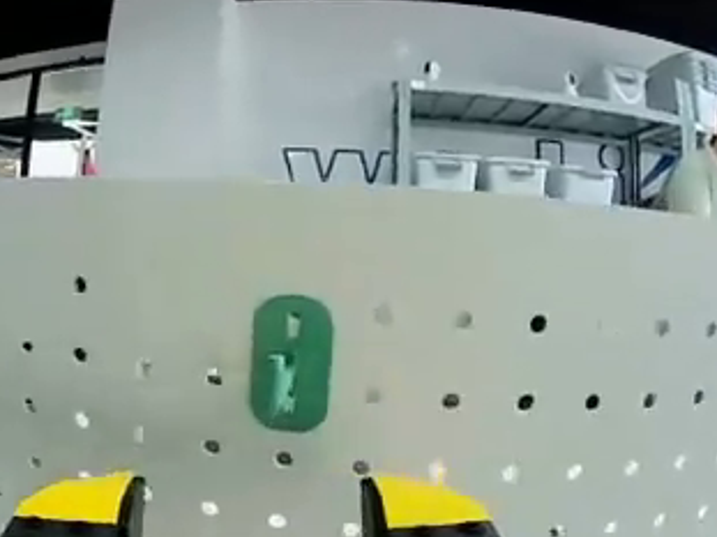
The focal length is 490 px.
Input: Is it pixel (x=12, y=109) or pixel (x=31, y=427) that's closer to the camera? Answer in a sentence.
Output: Of pixel (x=12, y=109) and pixel (x=31, y=427), the shallower in depth is pixel (x=31, y=427).
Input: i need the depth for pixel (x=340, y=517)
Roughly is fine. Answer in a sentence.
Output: From the look of it, pixel (x=340, y=517) is 0.15 m from the camera.
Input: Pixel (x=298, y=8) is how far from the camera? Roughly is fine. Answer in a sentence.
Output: Pixel (x=298, y=8) appears at a camera distance of 2.57 m.
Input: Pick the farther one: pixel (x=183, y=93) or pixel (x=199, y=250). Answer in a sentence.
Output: Comparing pixel (x=183, y=93) with pixel (x=199, y=250), the object at greater depth is pixel (x=183, y=93).
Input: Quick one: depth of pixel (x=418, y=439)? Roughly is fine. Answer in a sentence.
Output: Pixel (x=418, y=439) is at a depth of 0.15 m.
